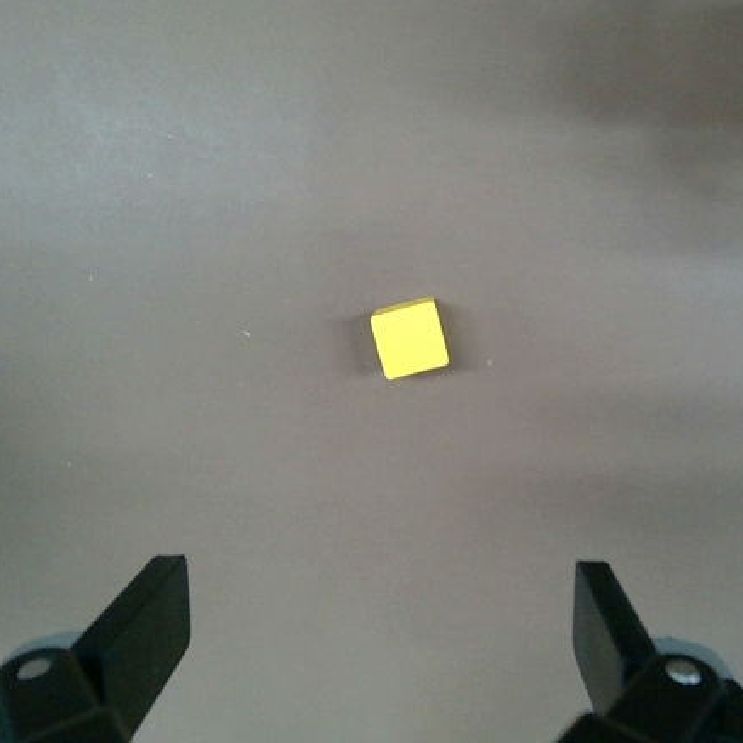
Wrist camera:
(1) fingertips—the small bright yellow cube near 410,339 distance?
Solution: The gap is 325 millimeters.
